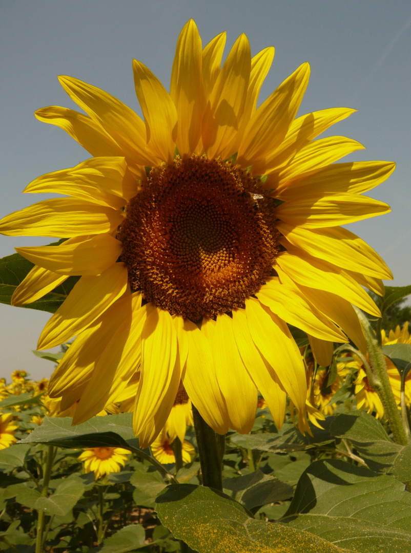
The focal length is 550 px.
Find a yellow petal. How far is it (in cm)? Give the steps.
Position in the image: (187, 89)
Opposite edges: (187, 156), (190, 19)
Apparent size = √((190 − 187)² + (156 − 19)²) = 137 px
True size ≈ 9.0 cm
Distance from the camera = focal length × true size ÷ apparent size = 550 × 9.0 ÷ 137 = 36.1 cm
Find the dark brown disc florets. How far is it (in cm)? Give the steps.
Position in the image: (199, 237)
Opposite edges: (179, 315), (220, 160)
Apparent size = √((220 − 179)² + (315 − 160)²) = 160 px
True size ≈ 11.9 cm
Distance from the camera = focal length × true size ÷ apparent size = 550 × 11.9 ÷ 160 = 40.9 cm
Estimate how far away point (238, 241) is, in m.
0.42
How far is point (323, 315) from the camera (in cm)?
37.1
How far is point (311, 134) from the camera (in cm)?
38.2
